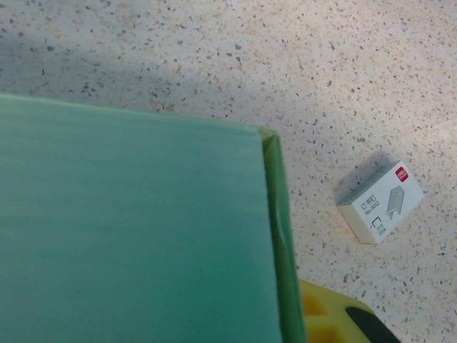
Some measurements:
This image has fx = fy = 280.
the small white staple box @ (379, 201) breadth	3.2 cm
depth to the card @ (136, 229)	5.5 cm
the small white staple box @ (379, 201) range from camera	17.5 cm
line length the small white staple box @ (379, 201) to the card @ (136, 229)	16.5 cm
